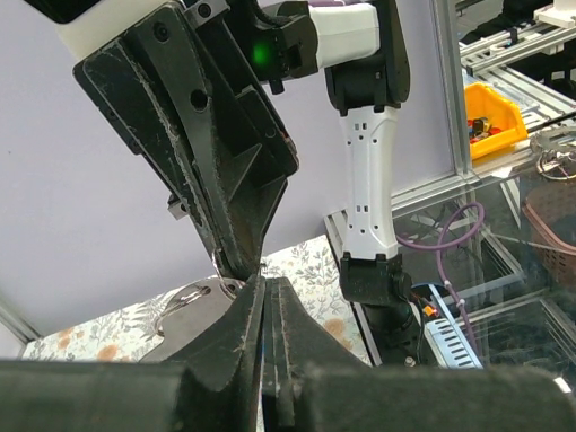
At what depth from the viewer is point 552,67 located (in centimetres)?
133.4

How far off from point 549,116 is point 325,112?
1.676ft

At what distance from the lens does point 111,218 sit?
868mm

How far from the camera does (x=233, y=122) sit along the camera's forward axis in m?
0.216

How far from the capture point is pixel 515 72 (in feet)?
3.814

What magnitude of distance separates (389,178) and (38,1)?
45.6 centimetres

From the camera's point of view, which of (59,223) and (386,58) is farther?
(59,223)

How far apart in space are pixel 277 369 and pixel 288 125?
0.780 metres

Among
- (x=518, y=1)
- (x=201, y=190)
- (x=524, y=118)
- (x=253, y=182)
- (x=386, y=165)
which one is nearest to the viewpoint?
(x=201, y=190)

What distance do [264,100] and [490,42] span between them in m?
1.341

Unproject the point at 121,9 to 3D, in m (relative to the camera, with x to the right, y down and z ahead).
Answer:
(-0.075, -0.093, 0.196)

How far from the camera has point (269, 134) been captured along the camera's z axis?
0.740ft

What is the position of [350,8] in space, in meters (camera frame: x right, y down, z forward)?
(0.062, -0.208, 0.447)

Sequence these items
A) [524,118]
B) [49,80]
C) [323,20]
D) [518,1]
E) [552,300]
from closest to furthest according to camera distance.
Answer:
1. [323,20]
2. [552,300]
3. [49,80]
4. [524,118]
5. [518,1]

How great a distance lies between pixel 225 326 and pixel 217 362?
0.020m

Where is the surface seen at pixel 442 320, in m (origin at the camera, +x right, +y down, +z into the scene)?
(0.227, 0.155, 0.647)

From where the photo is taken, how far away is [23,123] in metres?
0.745

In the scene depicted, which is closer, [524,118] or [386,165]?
[386,165]

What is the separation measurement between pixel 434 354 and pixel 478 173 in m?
0.434

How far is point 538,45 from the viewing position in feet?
4.007

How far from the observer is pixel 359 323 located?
0.693 m

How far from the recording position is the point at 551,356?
55.2 cm

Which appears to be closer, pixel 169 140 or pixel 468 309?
pixel 169 140
